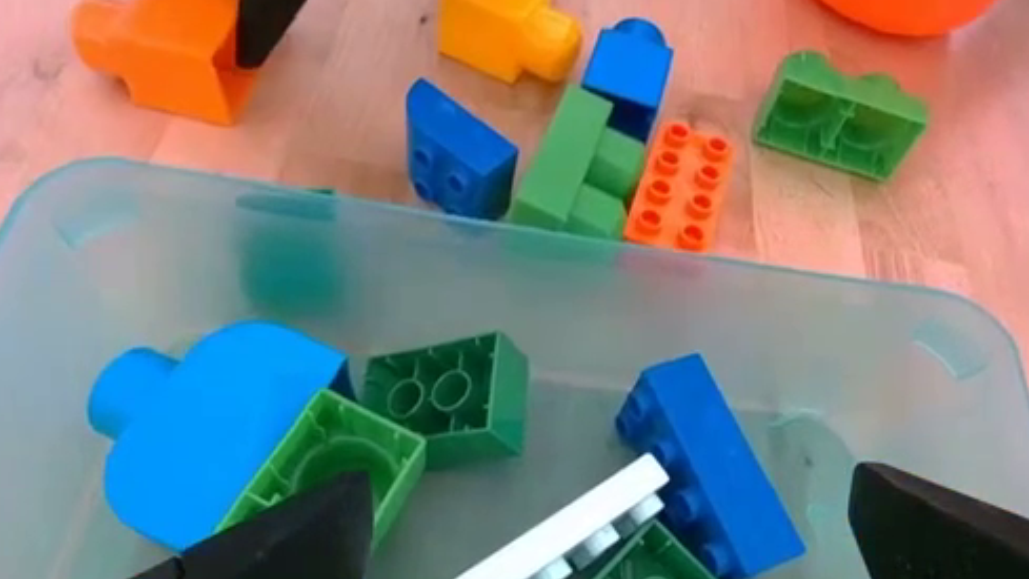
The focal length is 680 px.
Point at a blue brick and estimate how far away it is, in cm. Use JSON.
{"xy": [729, 521], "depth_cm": 18.3}
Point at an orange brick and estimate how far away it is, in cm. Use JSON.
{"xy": [680, 190], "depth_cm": 25.6}
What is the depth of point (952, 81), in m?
0.348
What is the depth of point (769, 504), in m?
0.187
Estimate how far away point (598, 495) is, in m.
0.183
